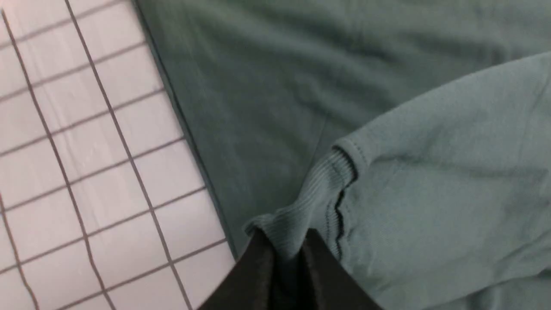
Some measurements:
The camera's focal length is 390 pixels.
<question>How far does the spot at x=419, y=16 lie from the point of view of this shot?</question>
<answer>277 mm.</answer>
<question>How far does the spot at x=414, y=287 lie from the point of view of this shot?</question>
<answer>235 mm.</answer>
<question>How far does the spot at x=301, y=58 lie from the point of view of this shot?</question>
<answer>288 mm.</answer>
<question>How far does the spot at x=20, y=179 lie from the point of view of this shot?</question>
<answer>281 mm.</answer>
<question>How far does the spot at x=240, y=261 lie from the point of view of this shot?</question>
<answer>92 mm.</answer>
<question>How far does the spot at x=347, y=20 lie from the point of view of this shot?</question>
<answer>289 mm.</answer>
